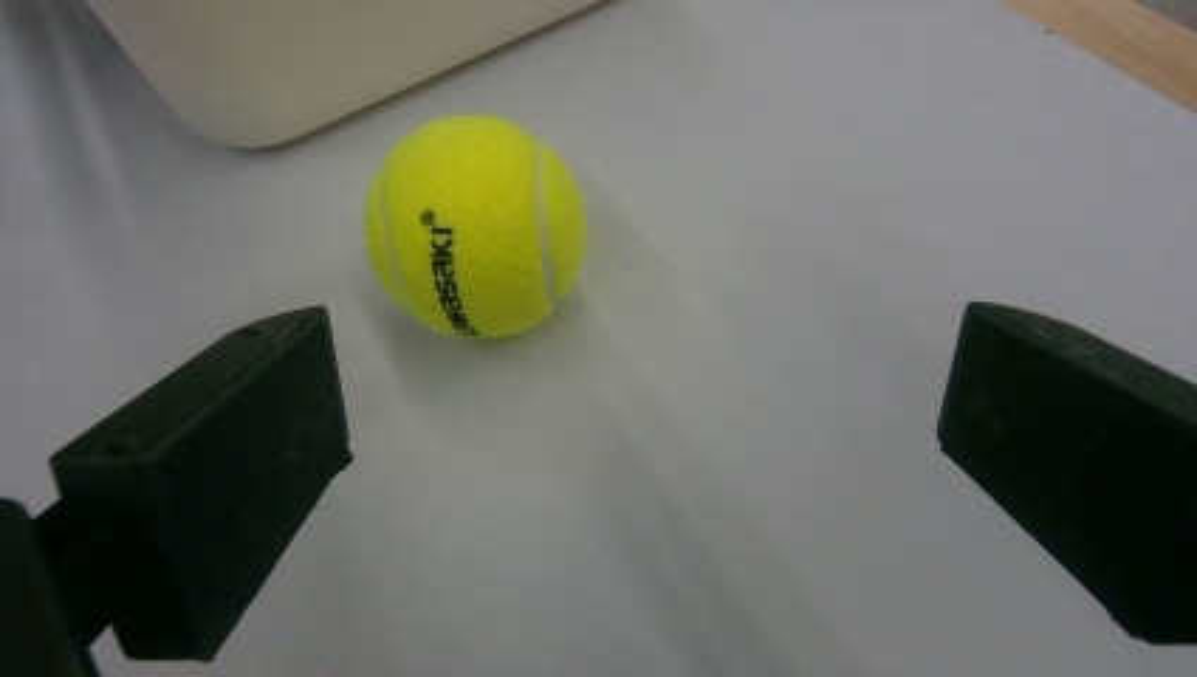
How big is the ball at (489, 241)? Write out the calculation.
Physical span ≈ 6.2 cm
Edges: (395, 146), (552, 304)
Span in pixels = √((552 − 395)² + (304 − 146)²) = 223 px
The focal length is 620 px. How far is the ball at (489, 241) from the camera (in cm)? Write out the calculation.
Depth = focal length × physical span / span in pixels = 620 × 6.2 / 223 = 17.2 cm
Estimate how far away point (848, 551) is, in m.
0.173
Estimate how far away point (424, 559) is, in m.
0.173
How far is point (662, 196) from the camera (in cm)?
24.3
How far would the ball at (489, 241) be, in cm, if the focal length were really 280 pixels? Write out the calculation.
Depth = focal length × physical span / span in pixels = 280 × 6.2 / 223 = 7.8 cm
